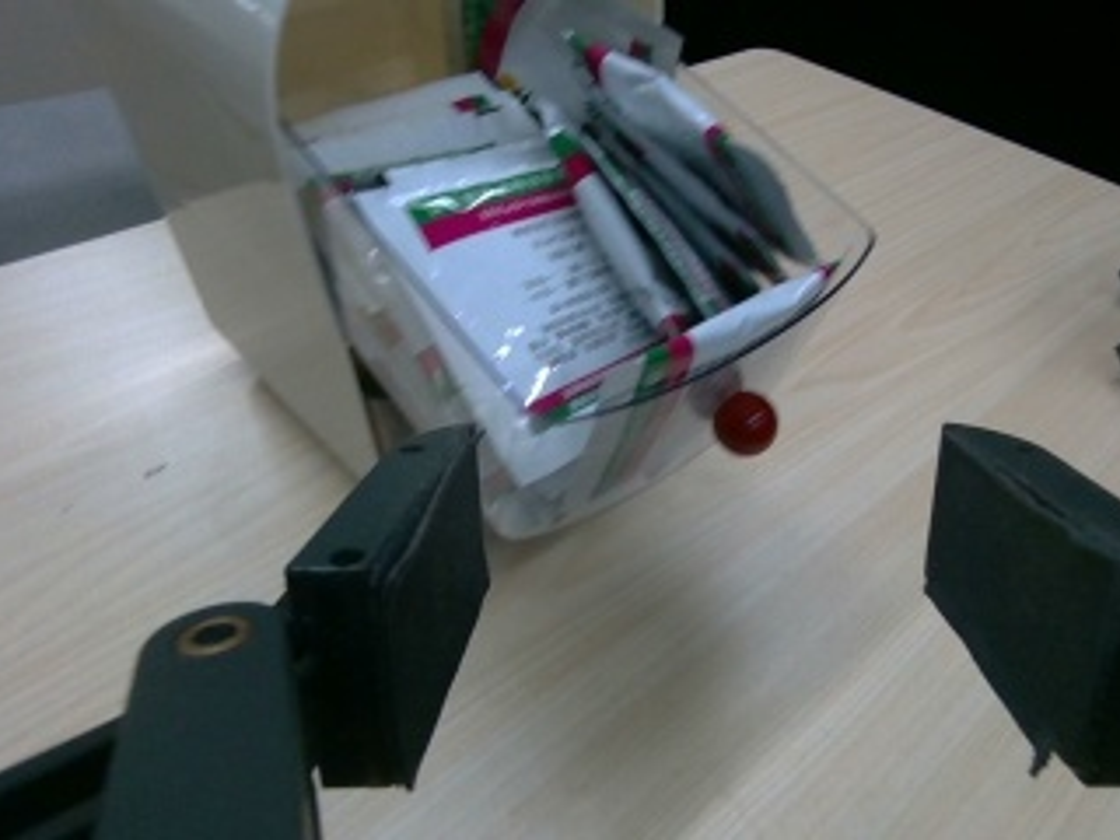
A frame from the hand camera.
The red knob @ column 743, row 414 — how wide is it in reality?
1.7 cm
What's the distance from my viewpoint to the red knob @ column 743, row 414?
21.0 cm
